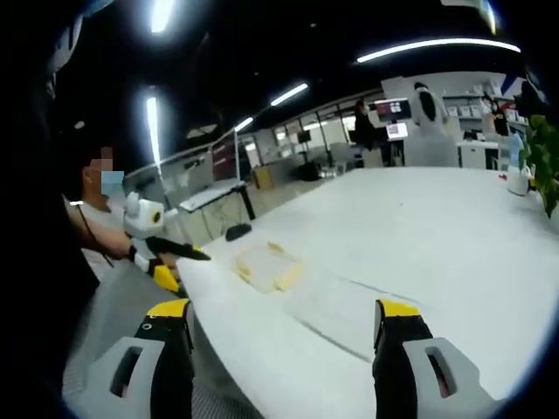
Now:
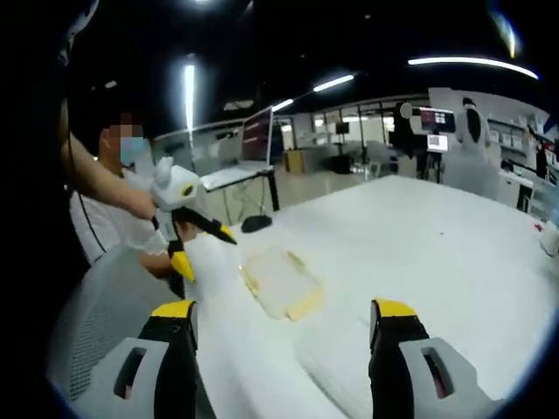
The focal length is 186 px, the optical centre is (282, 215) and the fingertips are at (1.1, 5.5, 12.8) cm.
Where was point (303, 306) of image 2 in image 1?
[288, 279]
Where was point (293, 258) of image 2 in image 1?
[274, 248]
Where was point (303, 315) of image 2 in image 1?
[290, 285]
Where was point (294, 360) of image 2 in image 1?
[288, 317]
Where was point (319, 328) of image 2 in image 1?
[304, 291]
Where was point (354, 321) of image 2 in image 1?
[332, 280]
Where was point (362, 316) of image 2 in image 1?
[339, 276]
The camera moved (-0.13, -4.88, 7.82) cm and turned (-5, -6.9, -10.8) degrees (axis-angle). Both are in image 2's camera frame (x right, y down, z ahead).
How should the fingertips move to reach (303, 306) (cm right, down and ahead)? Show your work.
Match in image 1: (288, 279)
Lens distortion: too large to triangulate
Estimated depth ≈ 26.7 cm
Right of the camera ≈ 3.3 cm
Down from the camera ≈ 14.5 cm
From the fingertips = (right, down, depth) - fingertips = (3.3, 14.5, 26.7) - (1.1, 5.5, 12.8) = (2.2, 9.0, 13.9) cm
Would the fingertips close on that exact spot? no
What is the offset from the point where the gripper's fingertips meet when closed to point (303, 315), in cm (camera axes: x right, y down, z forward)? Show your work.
Match in image 1: (290, 285)
Lens distortion: too large to triangulate
Estimated depth ≈ 25.1 cm
Right of the camera ≈ 3.2 cm
Down from the camera ≈ 15.2 cm
From the fingertips = (right, down, depth) - fingertips = (3.2, 15.2, 25.1) - (1.1, 5.5, 12.8) = (2.1, 9.7, 12.3) cm
Would the fingertips close on that exact spot? no
